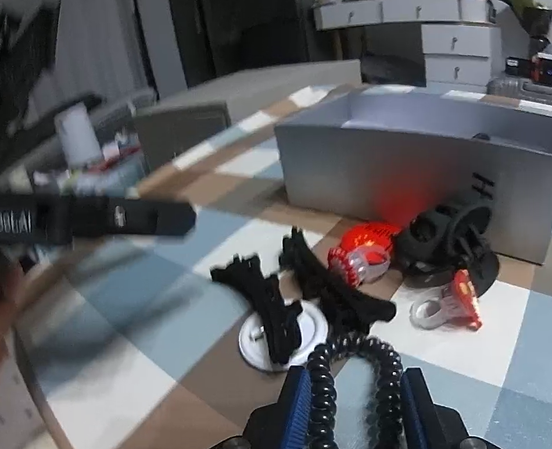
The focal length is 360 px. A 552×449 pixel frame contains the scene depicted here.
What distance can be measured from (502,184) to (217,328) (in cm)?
16.2

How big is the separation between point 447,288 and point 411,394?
0.063m

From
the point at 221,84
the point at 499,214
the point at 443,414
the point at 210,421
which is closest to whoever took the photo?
the point at 443,414

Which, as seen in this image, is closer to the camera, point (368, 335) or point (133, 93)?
point (368, 335)

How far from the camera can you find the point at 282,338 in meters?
0.141

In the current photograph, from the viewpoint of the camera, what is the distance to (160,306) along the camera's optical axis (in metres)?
0.205

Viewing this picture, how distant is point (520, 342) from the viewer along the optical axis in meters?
0.120

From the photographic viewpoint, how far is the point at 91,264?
27.9cm

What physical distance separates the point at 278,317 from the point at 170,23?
3144mm

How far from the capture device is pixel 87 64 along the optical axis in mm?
2795

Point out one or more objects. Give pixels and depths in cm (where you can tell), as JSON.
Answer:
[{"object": "black coiled plastic hair tie", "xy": [356, 407]}, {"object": "open grey cardboard box", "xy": [423, 172], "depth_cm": 18.2}]

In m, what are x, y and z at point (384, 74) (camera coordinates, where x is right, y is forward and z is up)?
(0.576, 1.885, 0.886)

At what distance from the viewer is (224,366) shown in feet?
0.503

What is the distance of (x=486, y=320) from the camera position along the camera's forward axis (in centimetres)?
13.6

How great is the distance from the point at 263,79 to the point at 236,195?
17.60 inches

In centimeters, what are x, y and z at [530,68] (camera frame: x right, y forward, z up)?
(100.5, 113.9, 72.4)

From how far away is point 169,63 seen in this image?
2847 mm
